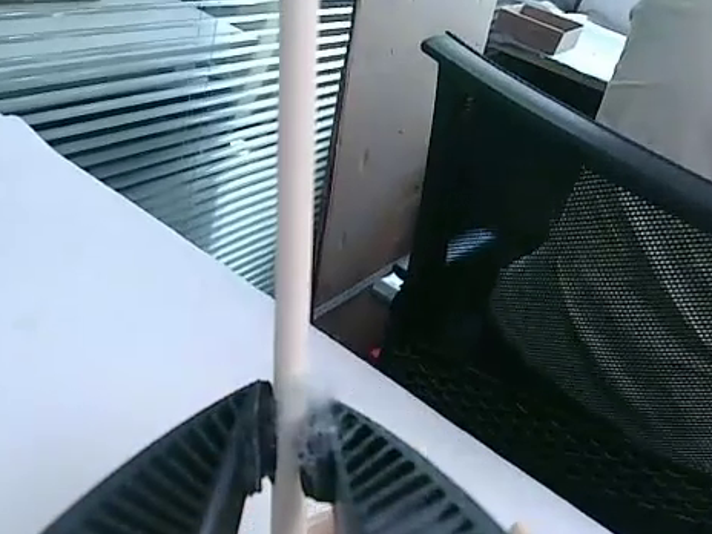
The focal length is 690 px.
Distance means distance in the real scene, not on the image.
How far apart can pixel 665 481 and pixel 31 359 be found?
0.547m

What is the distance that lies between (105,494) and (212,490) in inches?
0.59

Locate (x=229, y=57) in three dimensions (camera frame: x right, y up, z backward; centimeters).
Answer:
(-17.3, 28.6, -95.0)

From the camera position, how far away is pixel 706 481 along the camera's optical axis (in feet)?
2.060

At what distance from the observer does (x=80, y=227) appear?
545 millimetres

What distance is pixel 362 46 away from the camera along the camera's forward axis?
101.4cm

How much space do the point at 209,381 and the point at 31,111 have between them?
467 millimetres

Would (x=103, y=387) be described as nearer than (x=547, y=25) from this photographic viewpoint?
Yes

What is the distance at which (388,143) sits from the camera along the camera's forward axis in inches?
46.21

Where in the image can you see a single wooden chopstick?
(295, 184)

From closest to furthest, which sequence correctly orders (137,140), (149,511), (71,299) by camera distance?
(149,511), (71,299), (137,140)

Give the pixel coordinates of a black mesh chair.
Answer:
(582, 323)

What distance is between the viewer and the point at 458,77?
0.561 m

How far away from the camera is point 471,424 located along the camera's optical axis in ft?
2.380

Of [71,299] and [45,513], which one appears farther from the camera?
[71,299]

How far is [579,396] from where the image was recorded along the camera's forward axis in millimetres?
676

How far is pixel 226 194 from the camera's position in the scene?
1.062 meters

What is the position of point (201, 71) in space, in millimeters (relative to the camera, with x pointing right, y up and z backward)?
(-205, 260, -922)

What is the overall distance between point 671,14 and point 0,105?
2.128ft
